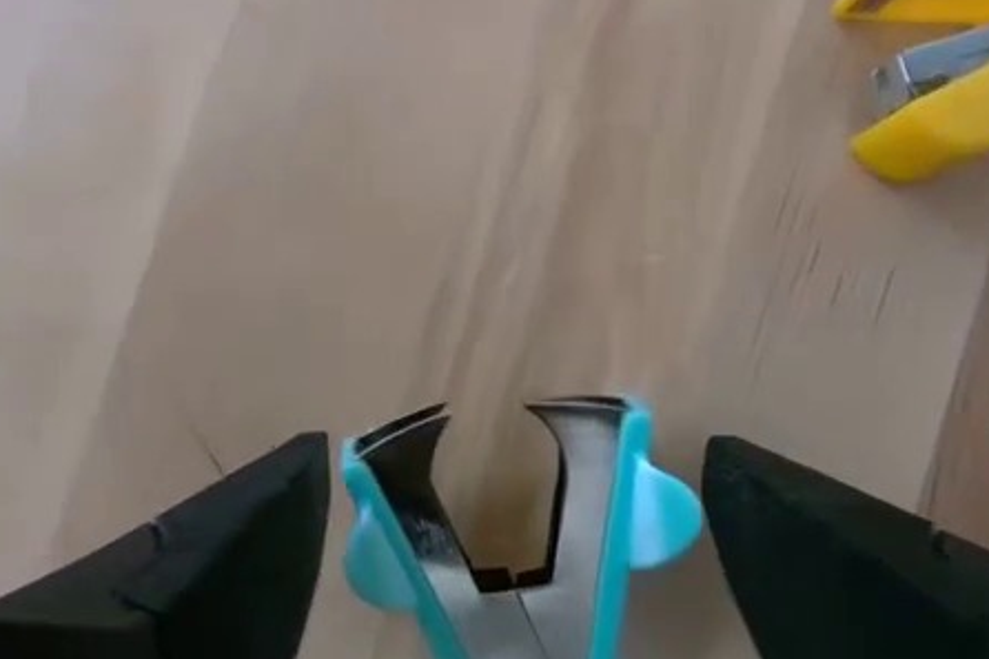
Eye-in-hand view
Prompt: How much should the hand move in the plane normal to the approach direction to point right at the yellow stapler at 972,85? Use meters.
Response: Right by 0.066 m; up by 0.057 m.

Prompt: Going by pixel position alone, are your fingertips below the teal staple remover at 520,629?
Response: No.

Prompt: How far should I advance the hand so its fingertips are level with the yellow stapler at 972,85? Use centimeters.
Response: 1.6 cm.

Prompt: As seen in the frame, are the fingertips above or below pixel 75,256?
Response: Below.

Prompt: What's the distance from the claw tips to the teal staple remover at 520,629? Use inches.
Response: 0.8 in.

